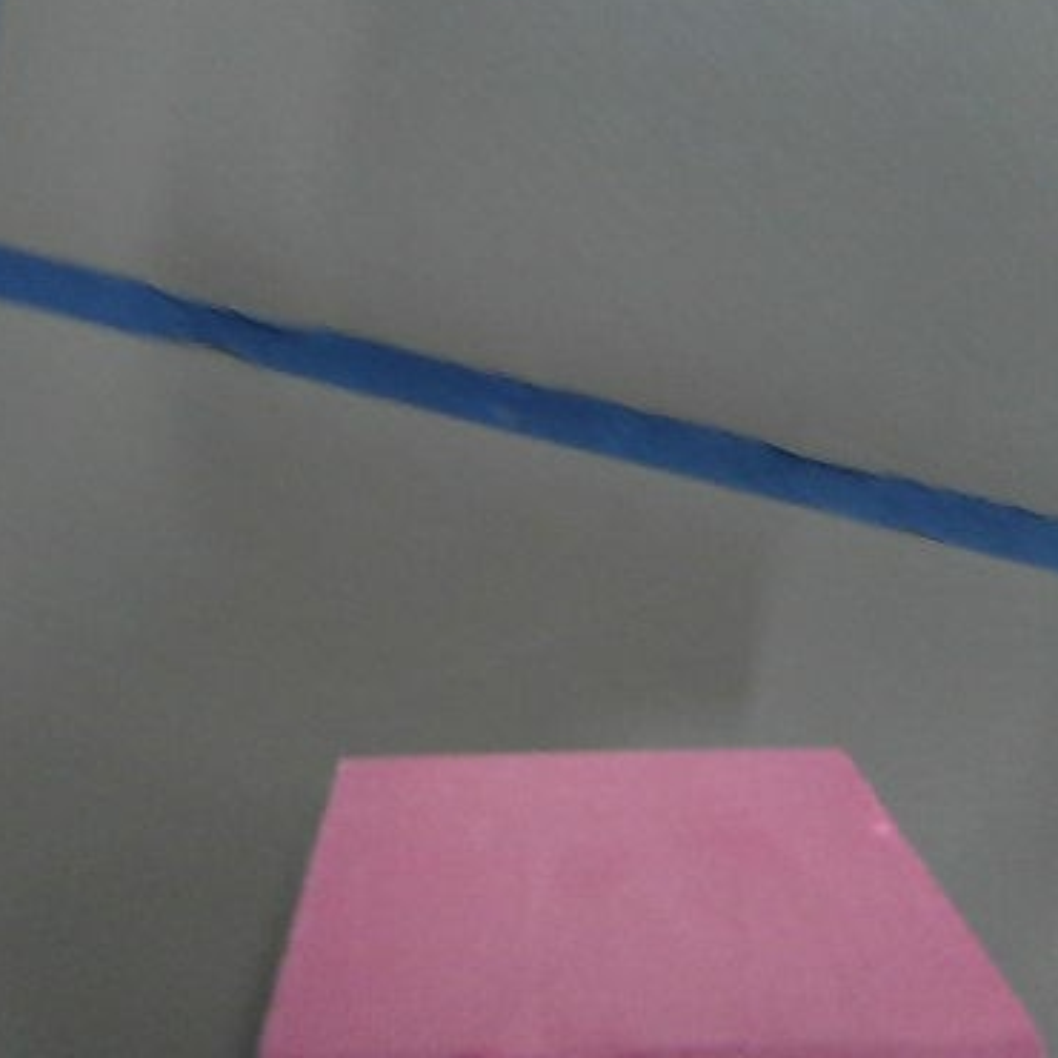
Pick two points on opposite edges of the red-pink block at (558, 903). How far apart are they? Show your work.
Physical size ≈ 8.6 cm
Edge pixels: (301, 903), (950, 903)
Apparent size = 950 - 301 = 649 px
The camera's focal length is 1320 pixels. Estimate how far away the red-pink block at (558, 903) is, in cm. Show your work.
Depth = focal length × physical size / apparent size = 1320 × 8.6 / 649 = 17.5 cm
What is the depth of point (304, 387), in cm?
24.2
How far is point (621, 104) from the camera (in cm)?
23.9
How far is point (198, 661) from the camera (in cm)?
24.4
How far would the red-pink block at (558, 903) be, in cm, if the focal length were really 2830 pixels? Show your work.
Depth = focal length × physical size / apparent size = 2830 × 8.6 / 649 = 37.5 cm
